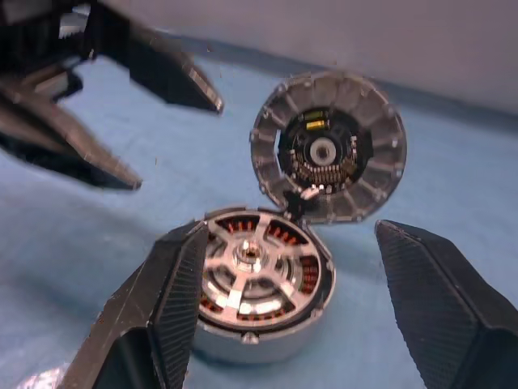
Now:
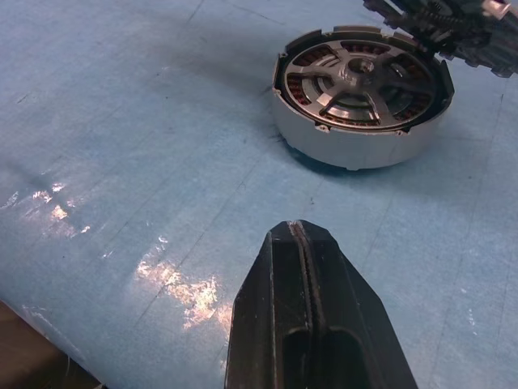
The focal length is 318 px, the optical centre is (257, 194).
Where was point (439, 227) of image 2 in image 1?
out of view
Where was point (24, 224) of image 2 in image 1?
out of view
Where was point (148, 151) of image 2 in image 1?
[24, 324]
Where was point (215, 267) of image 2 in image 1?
out of view
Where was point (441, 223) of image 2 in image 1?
out of view
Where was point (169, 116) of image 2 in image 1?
[63, 278]
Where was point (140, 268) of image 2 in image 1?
out of view
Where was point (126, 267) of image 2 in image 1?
out of view
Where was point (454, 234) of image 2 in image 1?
out of view
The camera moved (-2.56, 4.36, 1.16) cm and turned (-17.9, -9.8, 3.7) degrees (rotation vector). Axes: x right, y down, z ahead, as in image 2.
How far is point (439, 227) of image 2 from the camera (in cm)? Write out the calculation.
In image 1: out of view, so can't triangulate
Depth ≈ 15.5 cm
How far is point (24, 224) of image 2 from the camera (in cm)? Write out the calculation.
In image 1: out of view, so can't triangulate
Depth ≈ 16.5 cm
